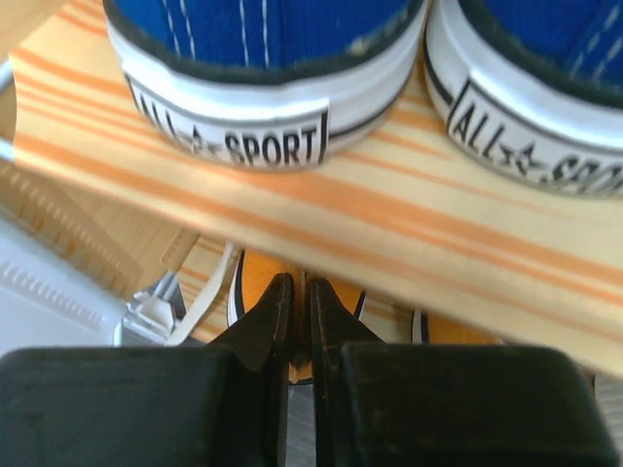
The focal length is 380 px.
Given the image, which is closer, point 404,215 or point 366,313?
point 404,215

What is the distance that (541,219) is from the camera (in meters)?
0.072

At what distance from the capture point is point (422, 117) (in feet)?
0.272

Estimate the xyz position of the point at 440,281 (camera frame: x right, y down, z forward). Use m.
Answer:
(0.024, 0.008, 0.067)

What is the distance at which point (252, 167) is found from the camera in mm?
74

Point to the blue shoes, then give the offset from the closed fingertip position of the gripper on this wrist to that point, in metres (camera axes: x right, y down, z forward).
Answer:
(264, 40), offset (-0.004, -0.047, -0.093)

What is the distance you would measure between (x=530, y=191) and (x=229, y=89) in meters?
0.060

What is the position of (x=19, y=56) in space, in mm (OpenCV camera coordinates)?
(-72, -46, 95)

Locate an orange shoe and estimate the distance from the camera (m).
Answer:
[255,282], 0.148 m

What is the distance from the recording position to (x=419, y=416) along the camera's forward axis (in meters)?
0.031

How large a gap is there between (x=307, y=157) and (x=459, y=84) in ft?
0.100

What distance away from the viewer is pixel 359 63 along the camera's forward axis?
0.204ft

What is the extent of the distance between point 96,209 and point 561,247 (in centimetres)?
15.2

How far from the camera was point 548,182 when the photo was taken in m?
0.070

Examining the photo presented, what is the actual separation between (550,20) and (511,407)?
5.5 cm

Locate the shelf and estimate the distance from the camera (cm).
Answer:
(389, 224), 7.2 cm

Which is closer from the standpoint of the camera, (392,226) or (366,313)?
(392,226)

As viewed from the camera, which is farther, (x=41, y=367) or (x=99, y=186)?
(x=99, y=186)

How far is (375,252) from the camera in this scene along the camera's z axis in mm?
70

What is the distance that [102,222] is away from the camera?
153 mm
